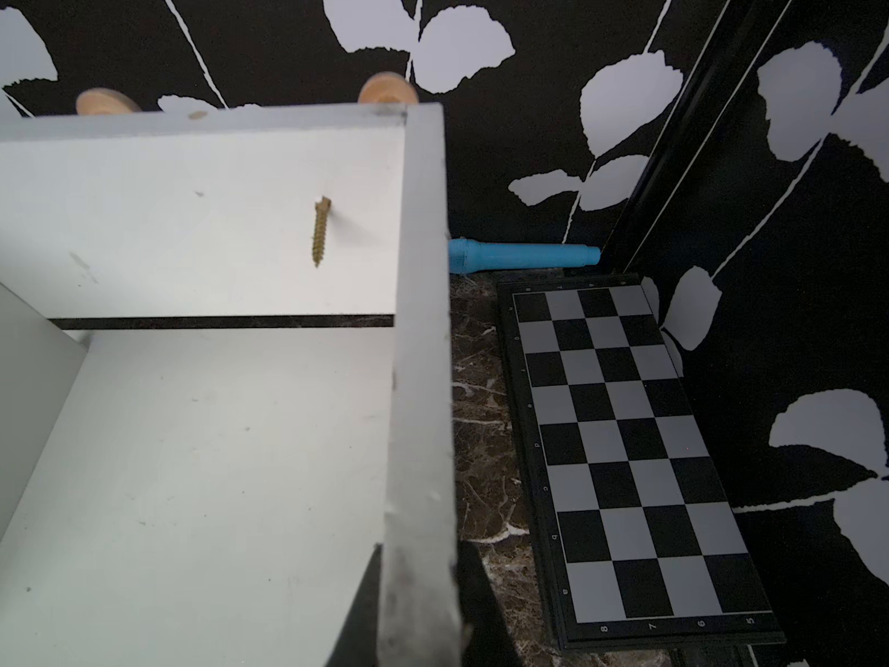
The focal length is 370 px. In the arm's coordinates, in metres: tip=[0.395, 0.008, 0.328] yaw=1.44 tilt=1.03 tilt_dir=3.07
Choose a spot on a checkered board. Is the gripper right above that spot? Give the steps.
Checkered board: pixel (647, 575)
Going straight down, the gripper lands at: (437, 558)
Offset right in the image ≈ 0.169 m
Offset up in the image ≈ 0.009 m, after correcting for the viewing angle (in raw pixels, the point is below the landing spot)
Image right, in the arm's axes = (cos(yaw), sin(yaw)) = (cos(1.44), sin(1.44)) = (0.130, 0.991)
Image up, in the arm's axes = (-sin(yaw), cos(yaw)) = (-0.991, 0.130)
Move = offset right · image right + offset up · image up = 0.169 · (0.130, 0.991) + 0.009 · (-0.991, 0.130) = (0.013, 0.169) m
Goal = tip + move = (0.395, 0.008) + (0.013, 0.169) = (0.408, 0.177) m
Distance to move = √(0.013² + 0.169²) = 0.169 m
Lined up (within 0.02 m)? 0.169 ≥ 0.02, so no
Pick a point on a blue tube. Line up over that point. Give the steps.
Blue tube: pixel (473, 255)
Going straight down, the gripper lands at: (437, 558)
Offset right in the image ≈ 0.043 m
Offset up in the image ≈ 0.358 m
Image right, in the arm's axes = (cos(yaw), sin(yaw)) = (cos(1.44), sin(1.44)) = (0.130, 0.991)
Image up, in the arm's axes = (-sin(yaw), cos(yaw)) = (-0.991, 0.130)
Move = offset right · image right + offset up · image up = 0.043 · (0.130, 0.991) + 0.358 · (-0.991, 0.130) = (-0.349, 0.089) m
Goal = tip + move = (0.395, 0.008) + (-0.349, 0.089) = (0.046, 0.097) m
Distance to move = √((-0.349)² + 0.089²) = 0.360 m
Lined up already (within 0.02 m)? 0.360 ≥ 0.02, so no
